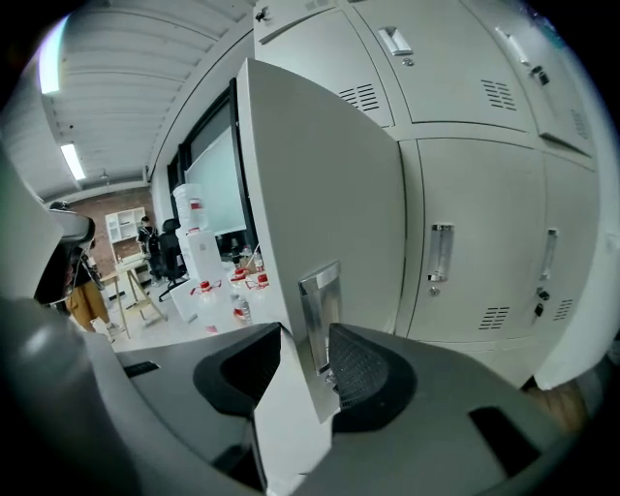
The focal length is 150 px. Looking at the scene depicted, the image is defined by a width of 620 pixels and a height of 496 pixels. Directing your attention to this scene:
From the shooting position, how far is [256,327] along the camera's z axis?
95mm

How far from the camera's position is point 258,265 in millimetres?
1232

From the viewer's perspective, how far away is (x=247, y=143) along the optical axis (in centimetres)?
7.2

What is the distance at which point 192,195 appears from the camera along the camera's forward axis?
3.792ft

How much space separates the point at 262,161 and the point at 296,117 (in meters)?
0.048

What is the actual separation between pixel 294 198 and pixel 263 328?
9.2cm

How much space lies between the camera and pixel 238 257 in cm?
143.0

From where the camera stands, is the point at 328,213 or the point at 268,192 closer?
the point at 268,192

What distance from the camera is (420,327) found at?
0.854ft

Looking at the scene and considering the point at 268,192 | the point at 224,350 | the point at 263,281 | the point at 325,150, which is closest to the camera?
the point at 224,350

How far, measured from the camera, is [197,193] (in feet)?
3.944

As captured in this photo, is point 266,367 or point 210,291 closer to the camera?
point 266,367

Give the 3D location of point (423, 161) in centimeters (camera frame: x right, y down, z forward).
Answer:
(19.9, -15.2, 18.1)

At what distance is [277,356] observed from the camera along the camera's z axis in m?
0.099

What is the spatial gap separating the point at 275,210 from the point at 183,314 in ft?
5.928

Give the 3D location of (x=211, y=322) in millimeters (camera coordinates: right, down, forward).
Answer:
(-616, 465, 820)

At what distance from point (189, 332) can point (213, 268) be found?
70.6 cm

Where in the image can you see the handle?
[319, 304]
